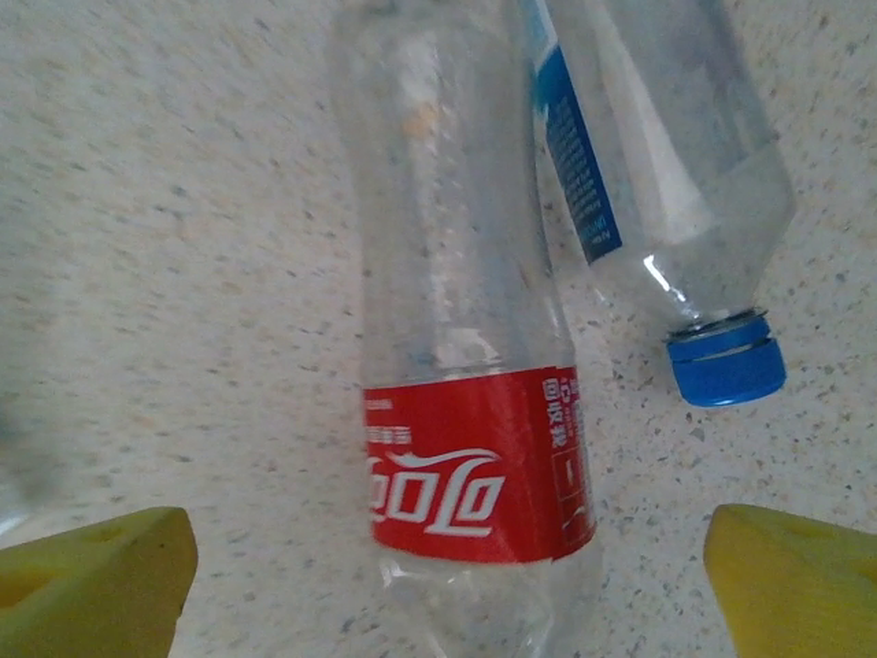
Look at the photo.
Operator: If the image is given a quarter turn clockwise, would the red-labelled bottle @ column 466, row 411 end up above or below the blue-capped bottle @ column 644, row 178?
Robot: above
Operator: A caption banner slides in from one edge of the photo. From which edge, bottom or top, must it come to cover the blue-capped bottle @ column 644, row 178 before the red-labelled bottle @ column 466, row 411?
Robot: top
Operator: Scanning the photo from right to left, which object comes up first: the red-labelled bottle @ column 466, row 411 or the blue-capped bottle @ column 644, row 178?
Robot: the blue-capped bottle
